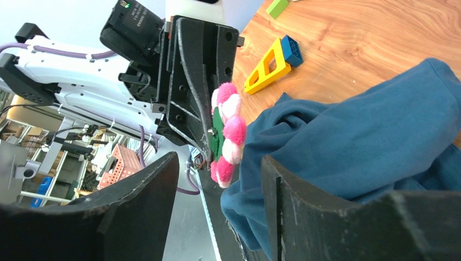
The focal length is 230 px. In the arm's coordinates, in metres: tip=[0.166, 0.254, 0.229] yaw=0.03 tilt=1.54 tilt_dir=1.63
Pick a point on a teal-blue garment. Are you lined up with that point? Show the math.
Teal-blue garment: pixel (367, 146)
Spot straight below the gripper: (228, 161)
Error right in the image ≈ 0.056 m
Error up in the image ≈ 0.032 m
Image right, in the arm's axes = (cos(yaw), sin(yaw)) = (cos(0.03), sin(0.03)) = (1.000, 0.030)
Image up, in the arm's axes = (-sin(yaw), cos(yaw)) = (-0.030, 1.000)
Move = error right × image right + error up × image up = 0.056 × (1.000, 0.030) + 0.032 × (-0.030, 1.000) = (0.055, 0.034) m
Goal = tip + move = (0.166, 0.254) + (0.055, 0.034) = (0.221, 0.288) m
Length of the move = √(0.055² + 0.034²) = 0.065 m
Lined up (within 0.02 m)? 0.065 ≥ 0.02, so no
